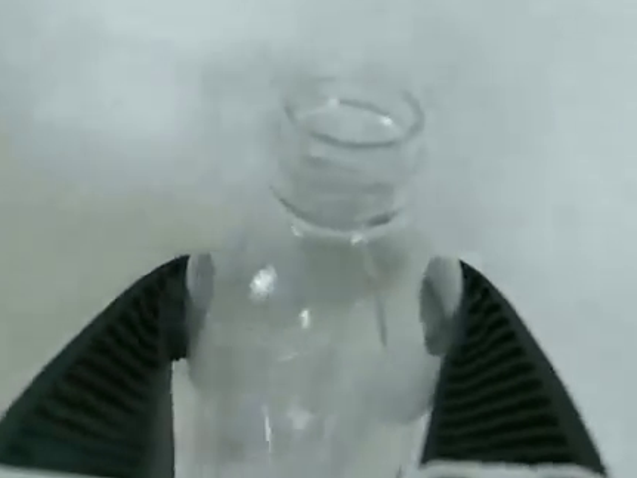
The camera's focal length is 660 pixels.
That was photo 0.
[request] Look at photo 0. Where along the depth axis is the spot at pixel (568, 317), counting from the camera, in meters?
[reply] Approximately 0.154m.
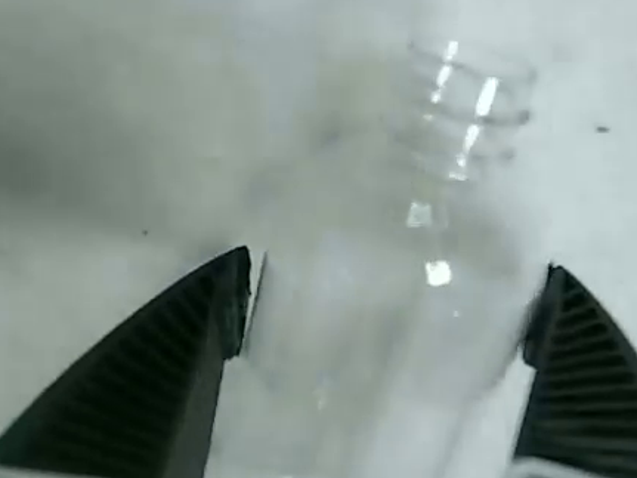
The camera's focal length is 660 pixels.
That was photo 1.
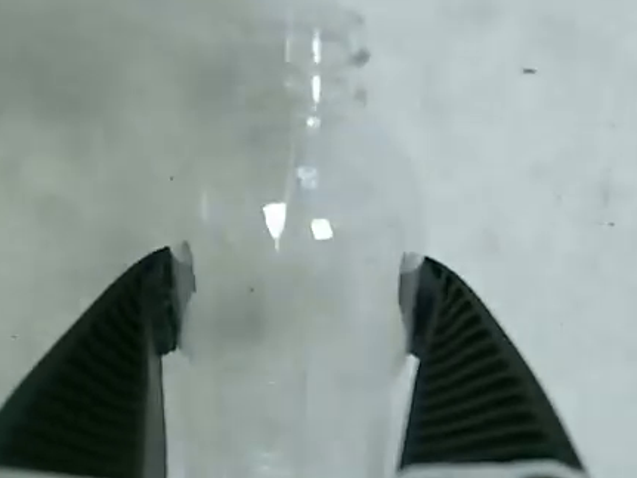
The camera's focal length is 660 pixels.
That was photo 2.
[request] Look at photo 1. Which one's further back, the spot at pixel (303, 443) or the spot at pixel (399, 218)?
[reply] The spot at pixel (303, 443).
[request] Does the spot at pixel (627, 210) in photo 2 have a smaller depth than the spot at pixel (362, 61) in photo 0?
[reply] No.
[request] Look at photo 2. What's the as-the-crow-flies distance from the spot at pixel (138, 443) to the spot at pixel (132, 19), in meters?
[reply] Approximately 0.098m.
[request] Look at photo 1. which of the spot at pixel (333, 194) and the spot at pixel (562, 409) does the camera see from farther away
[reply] The spot at pixel (333, 194).
